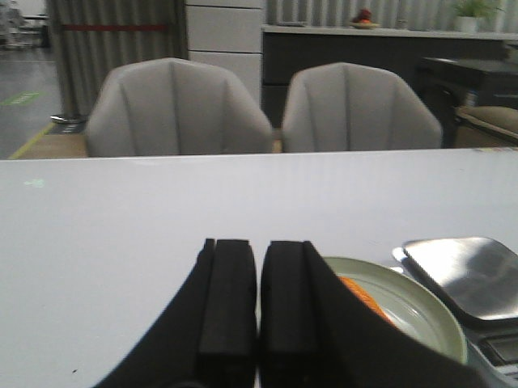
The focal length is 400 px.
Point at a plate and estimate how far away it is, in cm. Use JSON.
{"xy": [410, 306], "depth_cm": 42.7}
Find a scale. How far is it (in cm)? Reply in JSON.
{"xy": [470, 272], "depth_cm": 44.6}
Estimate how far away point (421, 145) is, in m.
1.174
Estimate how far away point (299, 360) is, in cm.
7.8
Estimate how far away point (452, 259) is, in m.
0.470
